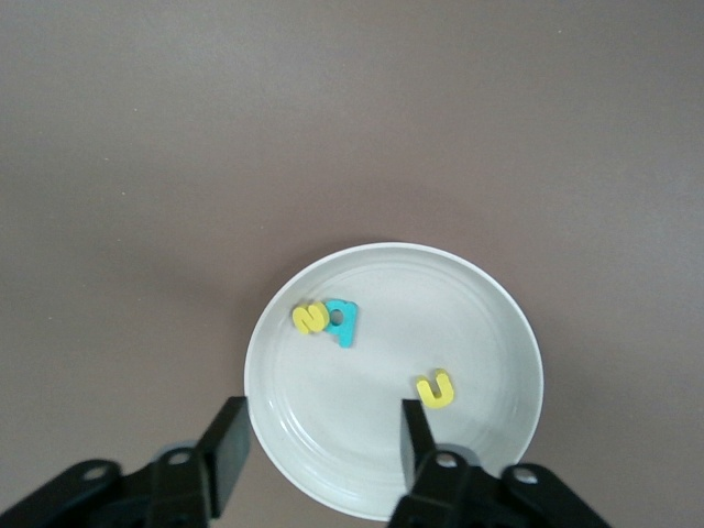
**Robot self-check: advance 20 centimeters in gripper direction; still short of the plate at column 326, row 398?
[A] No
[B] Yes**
A

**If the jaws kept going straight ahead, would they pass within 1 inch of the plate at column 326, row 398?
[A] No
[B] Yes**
A

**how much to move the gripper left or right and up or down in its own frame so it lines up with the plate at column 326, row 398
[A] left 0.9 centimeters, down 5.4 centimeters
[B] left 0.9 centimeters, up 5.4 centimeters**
A

